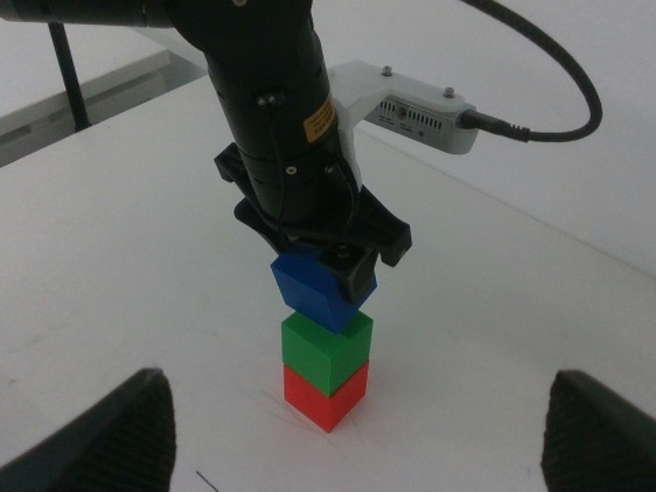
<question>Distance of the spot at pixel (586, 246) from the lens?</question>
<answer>69.5 cm</answer>
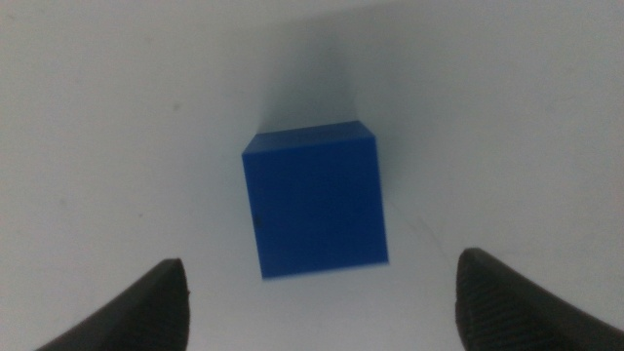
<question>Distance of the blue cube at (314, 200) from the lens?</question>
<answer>16.3 cm</answer>
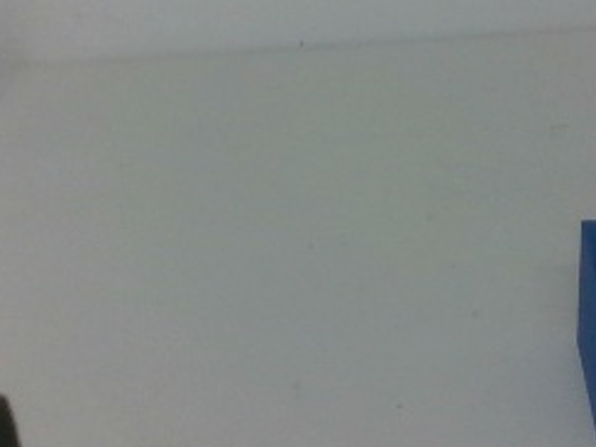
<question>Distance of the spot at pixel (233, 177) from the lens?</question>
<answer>51.2 cm</answer>
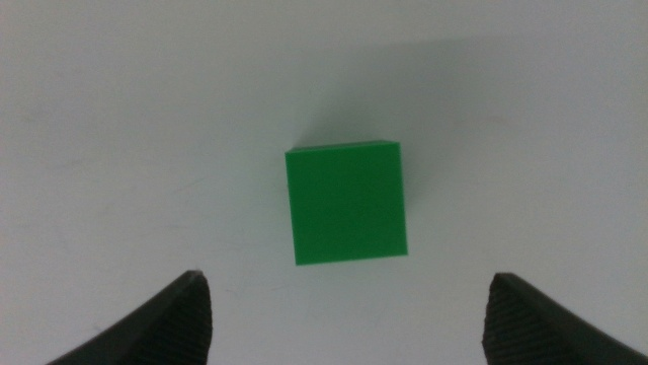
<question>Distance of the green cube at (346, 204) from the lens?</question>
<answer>19.6 cm</answer>
